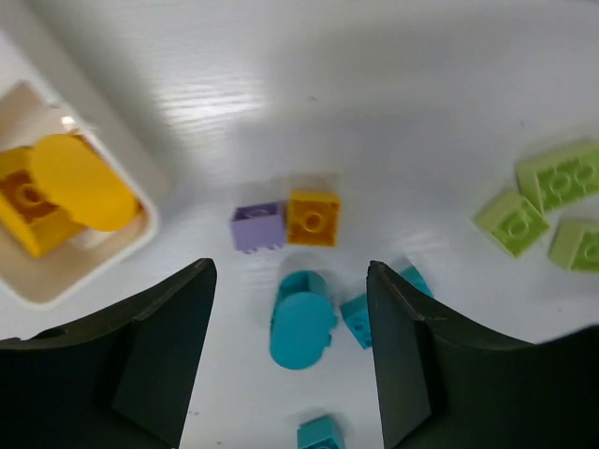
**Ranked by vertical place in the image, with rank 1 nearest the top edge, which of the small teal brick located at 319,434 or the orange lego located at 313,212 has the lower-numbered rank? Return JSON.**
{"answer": "the orange lego"}

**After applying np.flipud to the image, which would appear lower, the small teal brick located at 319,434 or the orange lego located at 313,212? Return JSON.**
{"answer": "the orange lego"}

